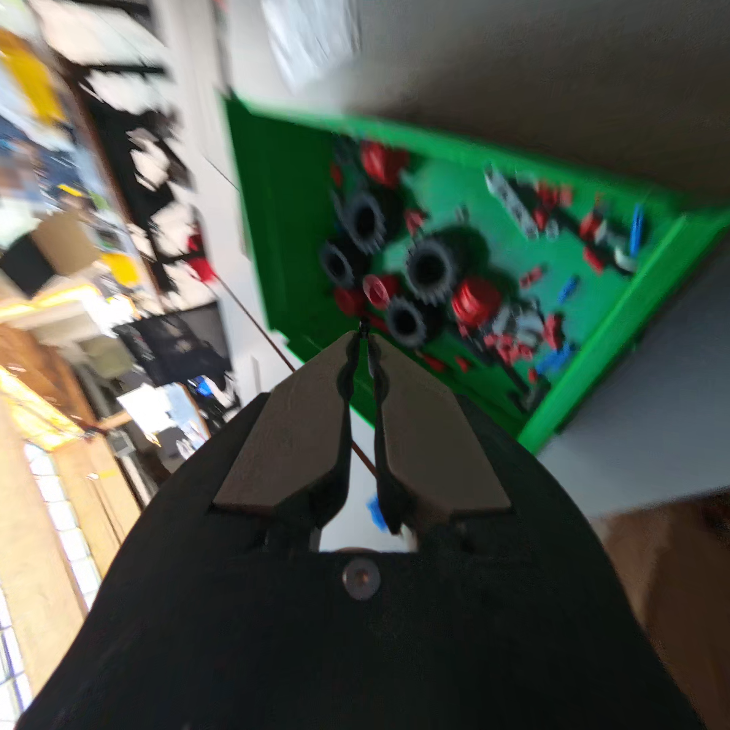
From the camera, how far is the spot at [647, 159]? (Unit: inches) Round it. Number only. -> 6
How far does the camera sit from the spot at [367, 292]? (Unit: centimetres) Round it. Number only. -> 32
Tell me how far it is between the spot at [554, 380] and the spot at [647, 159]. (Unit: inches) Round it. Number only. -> 6
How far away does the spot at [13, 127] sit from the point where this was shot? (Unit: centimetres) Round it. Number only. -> 150
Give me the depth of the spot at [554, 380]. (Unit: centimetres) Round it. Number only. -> 24
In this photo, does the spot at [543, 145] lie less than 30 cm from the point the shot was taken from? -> yes
